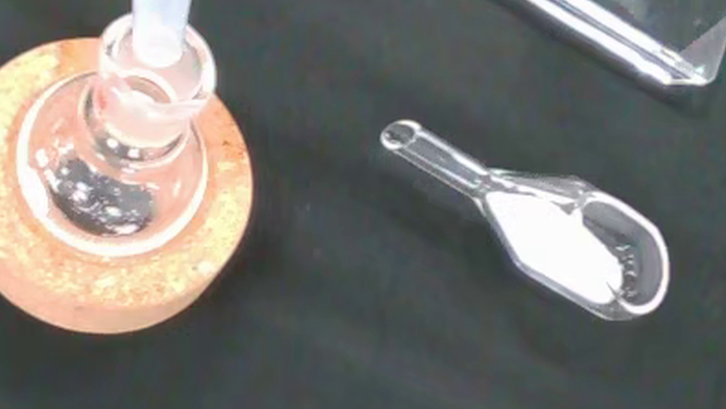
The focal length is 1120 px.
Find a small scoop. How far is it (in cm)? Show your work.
Position in the image: (570, 234)
Edge pixels: (386, 131), (666, 291)
Size in pixels = √((666 - 386)² + (291 - 131)²) = 322 px
True size ≈ 10.8 cm
Distance = focal length · true size / size in pixels = 1120 · 10.8 / 322 = 37.6 cm
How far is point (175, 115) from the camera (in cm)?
26.5
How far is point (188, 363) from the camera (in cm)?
33.3
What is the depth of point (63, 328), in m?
0.323
